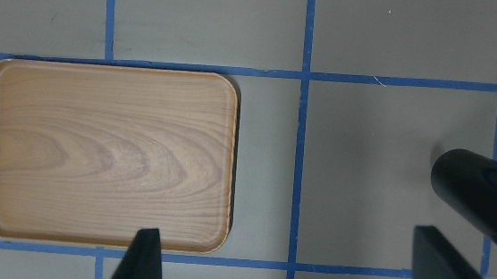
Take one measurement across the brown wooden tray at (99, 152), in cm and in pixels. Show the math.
Real size ≈ 22.3 cm
Edge pixels: (102, 244), (114, 67)
Size in the image = √((114 - 102)² + (244 - 67)²) = 177 px
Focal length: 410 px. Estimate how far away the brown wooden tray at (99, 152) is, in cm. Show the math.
Depth = focal length × real size / size in the image = 410 × 22.3 / 177 = 51.7 cm
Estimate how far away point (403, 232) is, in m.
0.520
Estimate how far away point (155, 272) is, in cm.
14.2
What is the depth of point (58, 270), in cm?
52.6
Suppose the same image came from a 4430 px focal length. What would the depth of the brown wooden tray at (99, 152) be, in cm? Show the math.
Depth = focal length × real size / size in the image = 4430 × 22.3 / 177 = 558.1 cm
